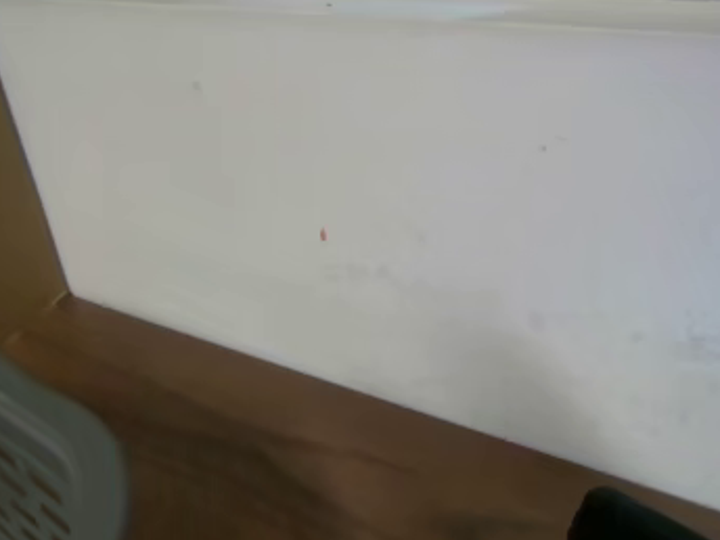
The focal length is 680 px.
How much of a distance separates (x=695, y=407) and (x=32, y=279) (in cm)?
64.2

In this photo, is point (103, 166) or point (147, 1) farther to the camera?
point (103, 166)

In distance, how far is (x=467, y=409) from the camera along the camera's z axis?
620 mm

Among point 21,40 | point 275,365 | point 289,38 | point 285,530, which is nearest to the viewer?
point 289,38

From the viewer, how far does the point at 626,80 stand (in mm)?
421

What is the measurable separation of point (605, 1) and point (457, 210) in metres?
0.163

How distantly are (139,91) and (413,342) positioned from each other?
0.321 metres

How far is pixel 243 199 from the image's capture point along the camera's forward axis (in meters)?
0.587

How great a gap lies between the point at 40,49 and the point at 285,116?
0.825 ft

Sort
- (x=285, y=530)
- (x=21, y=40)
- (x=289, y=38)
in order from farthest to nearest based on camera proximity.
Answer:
(x=21, y=40)
(x=285, y=530)
(x=289, y=38)

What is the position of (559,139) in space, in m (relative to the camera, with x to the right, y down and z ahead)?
(0.122, -0.082, 0.455)

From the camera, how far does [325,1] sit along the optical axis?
464mm

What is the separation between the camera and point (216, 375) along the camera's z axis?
678mm

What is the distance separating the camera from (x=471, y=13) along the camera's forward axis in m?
0.432

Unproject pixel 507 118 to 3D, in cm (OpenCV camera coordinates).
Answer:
(9.2, -9.7, 46.0)

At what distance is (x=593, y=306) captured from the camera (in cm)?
51.5

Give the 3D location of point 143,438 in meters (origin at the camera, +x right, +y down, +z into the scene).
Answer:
(-0.203, 0.158, 0.610)

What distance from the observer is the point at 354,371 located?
25.77 inches

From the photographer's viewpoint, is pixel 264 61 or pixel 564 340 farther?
pixel 564 340

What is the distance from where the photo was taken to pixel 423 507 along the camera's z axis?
56.1cm

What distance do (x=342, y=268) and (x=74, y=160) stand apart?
0.295m

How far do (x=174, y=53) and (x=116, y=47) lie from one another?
0.061 meters

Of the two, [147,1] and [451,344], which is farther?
[451,344]
